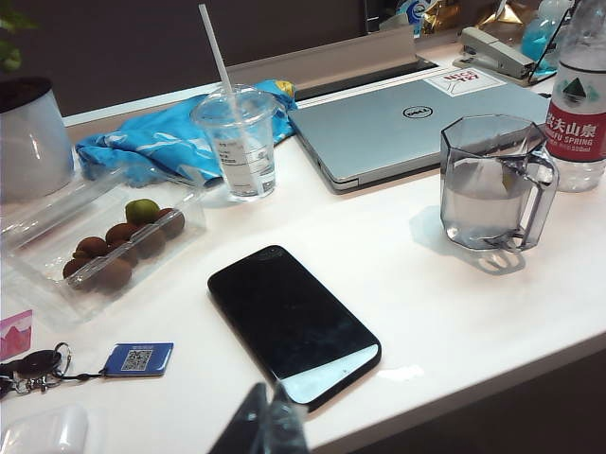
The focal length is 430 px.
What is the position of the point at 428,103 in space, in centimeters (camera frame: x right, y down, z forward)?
(16.8, -17.9, 61.7)

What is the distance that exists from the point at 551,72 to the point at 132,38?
68.9 centimetres

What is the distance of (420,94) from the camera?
2.127 feet

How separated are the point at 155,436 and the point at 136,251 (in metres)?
0.17

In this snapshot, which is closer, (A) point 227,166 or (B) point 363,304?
(B) point 363,304

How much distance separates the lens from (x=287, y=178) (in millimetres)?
543

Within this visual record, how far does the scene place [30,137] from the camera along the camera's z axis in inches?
20.70

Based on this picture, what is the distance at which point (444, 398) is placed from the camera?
0.960 feet

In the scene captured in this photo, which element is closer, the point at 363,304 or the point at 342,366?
the point at 342,366

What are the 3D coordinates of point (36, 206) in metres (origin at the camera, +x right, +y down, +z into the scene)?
(-0.356, -0.028, 0.560)

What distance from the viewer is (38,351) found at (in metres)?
0.35

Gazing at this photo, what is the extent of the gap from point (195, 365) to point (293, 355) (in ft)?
0.26

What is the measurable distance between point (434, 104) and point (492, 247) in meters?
0.30

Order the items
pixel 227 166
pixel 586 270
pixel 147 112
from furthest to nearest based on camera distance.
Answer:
pixel 147 112, pixel 227 166, pixel 586 270

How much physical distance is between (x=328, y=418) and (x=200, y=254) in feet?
0.73

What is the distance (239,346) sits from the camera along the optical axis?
1.129ft

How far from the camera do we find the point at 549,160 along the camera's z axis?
12.75 inches

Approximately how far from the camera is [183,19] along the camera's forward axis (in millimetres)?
730

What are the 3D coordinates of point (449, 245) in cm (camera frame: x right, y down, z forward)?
(13.1, 1.6, 40.8)

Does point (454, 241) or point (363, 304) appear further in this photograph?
point (454, 241)

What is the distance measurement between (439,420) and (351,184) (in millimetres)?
268

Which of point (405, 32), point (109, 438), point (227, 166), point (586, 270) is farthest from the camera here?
point (405, 32)

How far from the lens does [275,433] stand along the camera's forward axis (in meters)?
0.08
